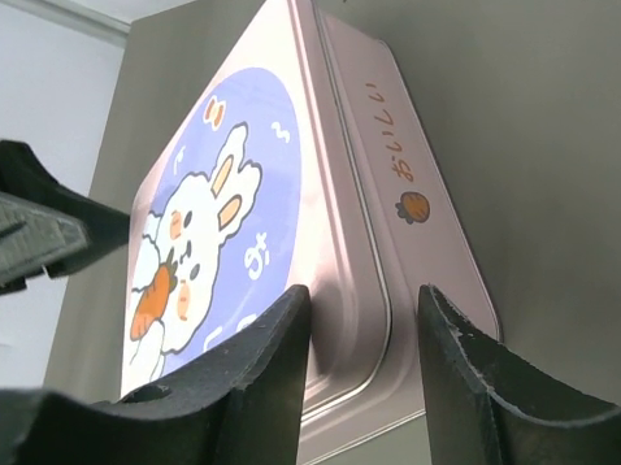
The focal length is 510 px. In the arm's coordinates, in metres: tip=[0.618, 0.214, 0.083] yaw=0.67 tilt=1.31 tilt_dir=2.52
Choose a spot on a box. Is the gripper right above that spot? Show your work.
Box: at (295, 177)
Going straight down, the gripper lands at: (365, 296)
Error right in the picture ≈ -0.023 m
Error up in the picture ≈ 0.042 m
Picture right, in the arm's axes = (cos(yaw), sin(yaw)) = (cos(0.67), sin(0.67)) = (0.784, 0.621)
Picture up, in the arm's axes = (-sin(yaw), cos(yaw)) = (-0.621, 0.784)
Move = error right · picture right + error up · picture up = -0.023 · (0.784, 0.621) + 0.042 · (-0.621, 0.784) = (-0.044, 0.019) m
Target = tip + move = (0.618, 0.214) + (-0.044, 0.019) = (0.574, 0.233) m
Length of the move = √((-0.044)² + 0.019²) = 0.048 m
Lined up (within 0.02 m)? 0.048 ≥ 0.02, so no
